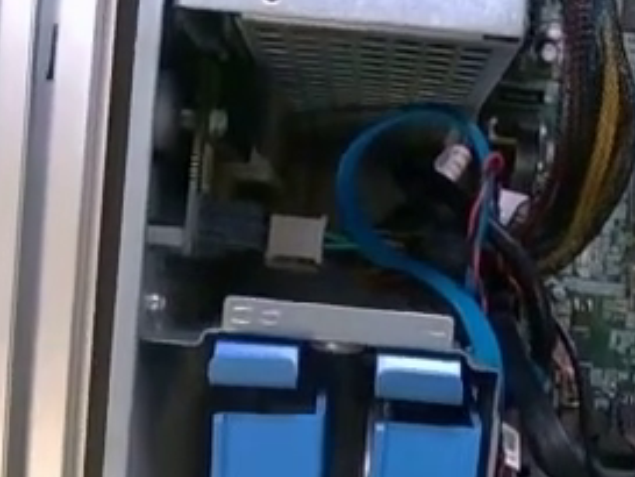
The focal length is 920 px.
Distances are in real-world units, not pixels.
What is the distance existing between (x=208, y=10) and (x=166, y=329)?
5.9 cm

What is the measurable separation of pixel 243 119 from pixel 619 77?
96 millimetres

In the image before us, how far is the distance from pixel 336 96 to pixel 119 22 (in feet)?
0.237

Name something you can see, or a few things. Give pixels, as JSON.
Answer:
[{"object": "blue cable", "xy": [352, 196]}]

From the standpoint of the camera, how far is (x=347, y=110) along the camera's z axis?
0.785 feet

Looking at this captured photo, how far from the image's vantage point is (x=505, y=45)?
0.560 feet

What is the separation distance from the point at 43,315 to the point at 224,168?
0.162 meters

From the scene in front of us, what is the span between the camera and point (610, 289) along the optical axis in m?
0.304

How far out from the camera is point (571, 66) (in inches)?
9.18

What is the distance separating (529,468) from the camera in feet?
1.031

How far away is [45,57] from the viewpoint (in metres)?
0.343

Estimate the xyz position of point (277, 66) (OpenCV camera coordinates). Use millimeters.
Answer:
(-8, -36, 205)

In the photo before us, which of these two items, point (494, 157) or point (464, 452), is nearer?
point (464, 452)

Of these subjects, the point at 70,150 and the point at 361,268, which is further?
the point at 70,150

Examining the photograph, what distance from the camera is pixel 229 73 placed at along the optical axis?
0.198m

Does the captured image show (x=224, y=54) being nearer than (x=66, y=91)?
Yes

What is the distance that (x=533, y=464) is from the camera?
314mm

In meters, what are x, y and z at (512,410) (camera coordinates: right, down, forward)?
(0.048, 0.042, 0.219)
